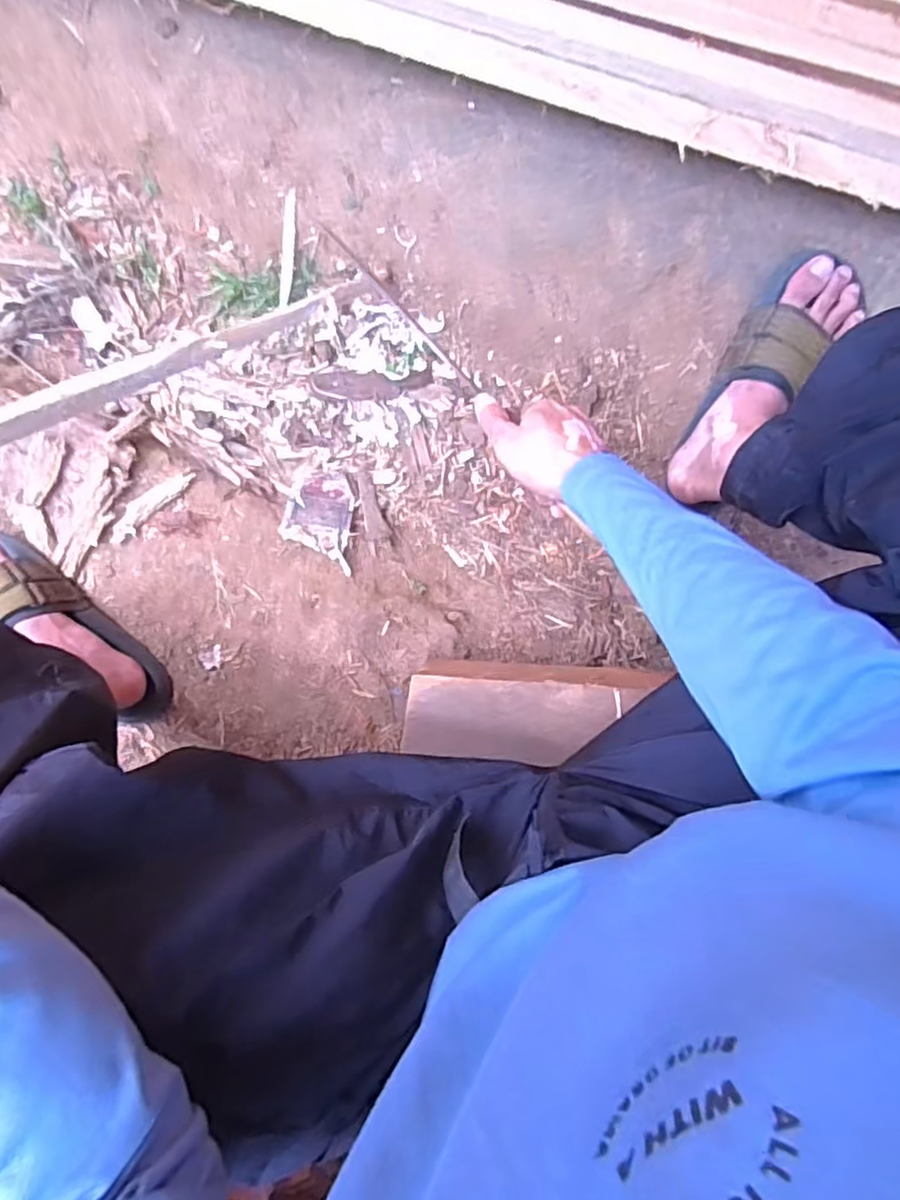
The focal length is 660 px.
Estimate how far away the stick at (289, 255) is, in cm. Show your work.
Opposite edges: (292, 188), (284, 308)
Real size ~ 13.5 cm
Size in pixels = sqrt((292 - 284)**2 + (308 - 188)**2) = 120 px
Depth = focal length * real size / size in pixels = 660 * 13.5 / 120 = 74.2 cm
